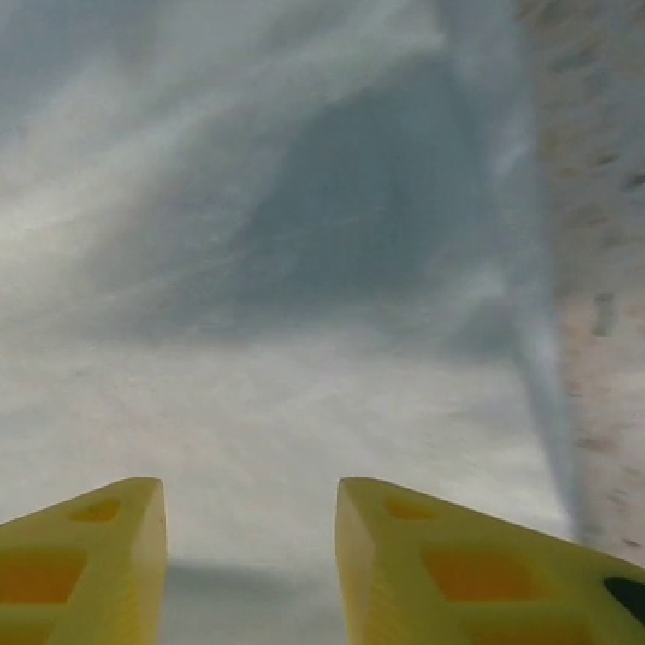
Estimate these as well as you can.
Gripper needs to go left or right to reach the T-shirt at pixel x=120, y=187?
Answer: Left
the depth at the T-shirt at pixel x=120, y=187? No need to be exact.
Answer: 5 inches
